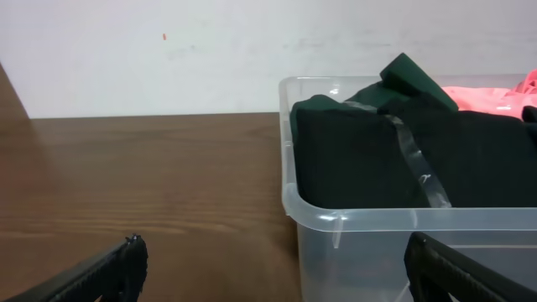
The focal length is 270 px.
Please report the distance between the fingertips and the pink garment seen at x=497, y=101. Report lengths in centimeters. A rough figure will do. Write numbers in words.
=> Thirty-seven centimetres.
